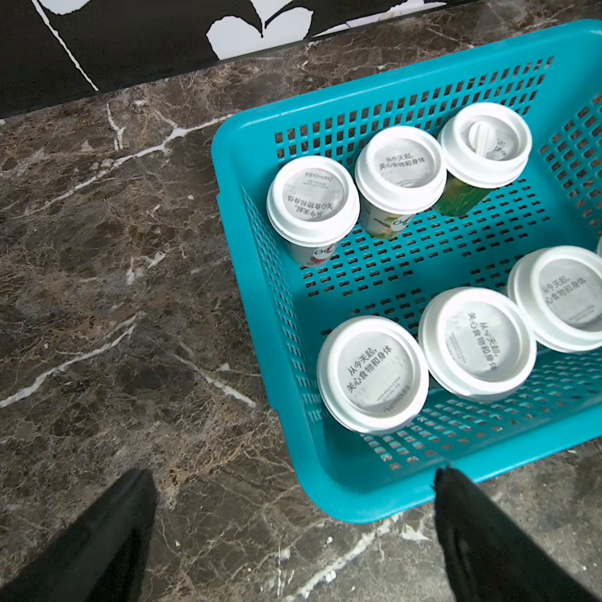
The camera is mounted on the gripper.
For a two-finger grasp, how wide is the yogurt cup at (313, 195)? Looks like 6.7 centimeters.
